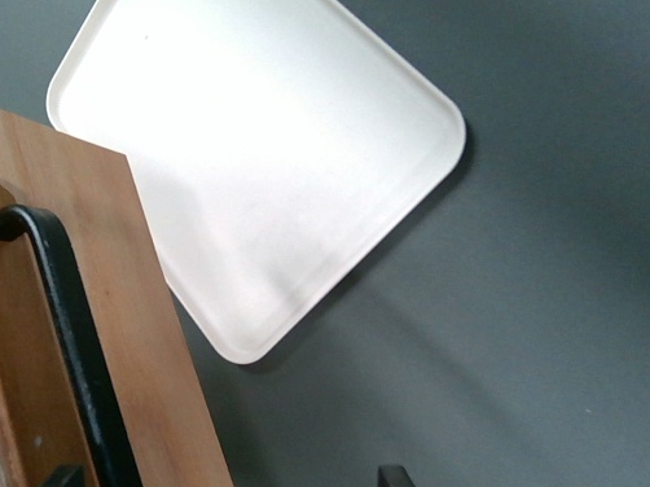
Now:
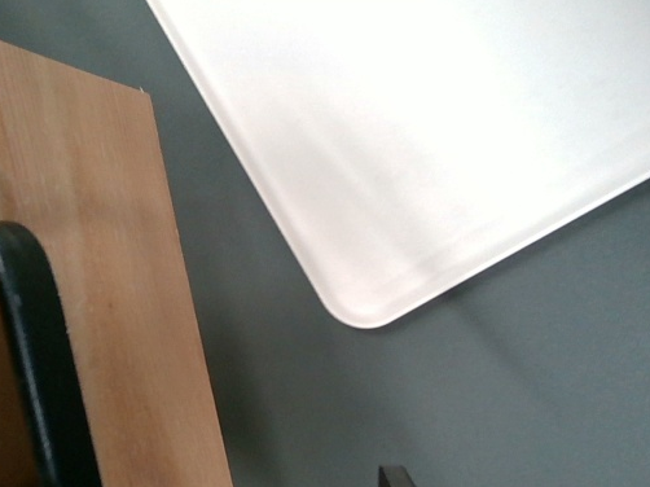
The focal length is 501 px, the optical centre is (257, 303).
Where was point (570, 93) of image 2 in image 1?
[351, 167]
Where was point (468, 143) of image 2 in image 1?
[295, 210]
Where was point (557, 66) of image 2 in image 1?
[339, 150]
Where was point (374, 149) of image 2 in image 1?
[235, 225]
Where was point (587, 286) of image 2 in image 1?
[394, 301]
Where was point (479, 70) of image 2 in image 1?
[292, 159]
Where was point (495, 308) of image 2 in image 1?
[338, 330]
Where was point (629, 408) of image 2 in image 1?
[445, 390]
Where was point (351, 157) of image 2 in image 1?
[220, 233]
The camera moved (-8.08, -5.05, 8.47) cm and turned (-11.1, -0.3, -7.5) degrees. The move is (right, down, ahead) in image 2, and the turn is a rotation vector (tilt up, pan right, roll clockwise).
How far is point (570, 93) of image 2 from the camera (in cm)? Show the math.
Match in image 1: (351, 167)
Lens distortion: small
Without the rotation = (351, 167) rotated by (11.1, 0.3, 7.5) degrees = (386, 71)
Shift in x = 386 − 570 = -184 px
Pixels from centre = 386 − 257 = 129 px
Depth = (focal length × move right − pixels from centre × move ahead) / shift = (501 × (-8.08) − 129 × 8.47) / (-184) = (-4048.08 − 1092.63) / (-184) = -5140.71 / (-184) = 27.9 cm
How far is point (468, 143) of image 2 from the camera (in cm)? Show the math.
Match in image 1: (295, 210)
Lens distortion: small
Without the rotation = (295, 210) rotated by (11.1, 0.3, 7.5) degrees = (319, 111)
Shift in x = 319 − 468 = -149 px
Pixels from centre = 319 − 257 = 62 px
Depth = (focal length × move right − pixels from centre × move ahead) / shift = (501 × (-8.08) − 62 × 8.47) / (-149) = (-4048.08 − 525.14) / (-149) = -4573.22 / (-149) = 30.7 cm
